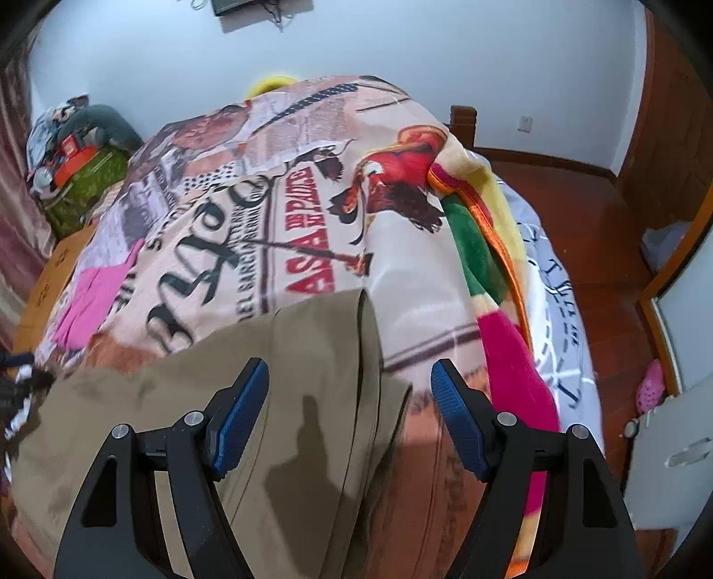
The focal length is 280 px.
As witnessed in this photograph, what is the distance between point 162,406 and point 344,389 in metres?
0.148

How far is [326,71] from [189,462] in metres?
1.373

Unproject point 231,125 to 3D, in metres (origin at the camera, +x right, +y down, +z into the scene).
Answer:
(-0.240, -0.351, 0.451)

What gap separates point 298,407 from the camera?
0.509 ft

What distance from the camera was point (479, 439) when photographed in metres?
0.064

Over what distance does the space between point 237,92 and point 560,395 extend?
4.938 ft

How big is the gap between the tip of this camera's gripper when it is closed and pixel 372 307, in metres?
0.058

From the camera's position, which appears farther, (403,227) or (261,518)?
(403,227)

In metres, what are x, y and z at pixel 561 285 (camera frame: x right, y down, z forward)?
(0.203, -0.010, 0.204)

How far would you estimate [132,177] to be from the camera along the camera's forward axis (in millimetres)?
455

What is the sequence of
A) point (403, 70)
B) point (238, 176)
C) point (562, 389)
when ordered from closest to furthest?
1. point (562, 389)
2. point (238, 176)
3. point (403, 70)

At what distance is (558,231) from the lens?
3.077 ft

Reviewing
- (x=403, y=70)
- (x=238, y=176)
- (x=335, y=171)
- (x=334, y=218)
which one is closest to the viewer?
(x=334, y=218)

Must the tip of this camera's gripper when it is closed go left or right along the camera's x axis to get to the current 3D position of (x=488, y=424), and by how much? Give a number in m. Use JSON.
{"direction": "right", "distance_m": 0.041}

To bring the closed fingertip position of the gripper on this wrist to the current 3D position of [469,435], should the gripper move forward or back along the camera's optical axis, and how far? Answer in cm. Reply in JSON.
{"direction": "back", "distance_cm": 5.9}

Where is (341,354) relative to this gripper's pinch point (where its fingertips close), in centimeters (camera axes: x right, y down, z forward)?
(-0.5, -0.1, 3.3)

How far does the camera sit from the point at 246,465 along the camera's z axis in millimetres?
141

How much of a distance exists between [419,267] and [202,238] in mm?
207

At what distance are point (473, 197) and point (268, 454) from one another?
293 millimetres

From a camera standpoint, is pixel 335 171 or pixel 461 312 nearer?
pixel 461 312

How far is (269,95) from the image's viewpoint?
45.3cm

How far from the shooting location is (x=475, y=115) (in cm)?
56.0

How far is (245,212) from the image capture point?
10.58 inches

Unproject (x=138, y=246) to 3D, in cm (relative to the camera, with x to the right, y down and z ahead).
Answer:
(-31.8, -7.5, 32.4)

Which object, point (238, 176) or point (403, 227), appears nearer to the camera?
point (403, 227)

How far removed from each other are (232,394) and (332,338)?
0.090 metres

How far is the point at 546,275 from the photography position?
0.213 metres
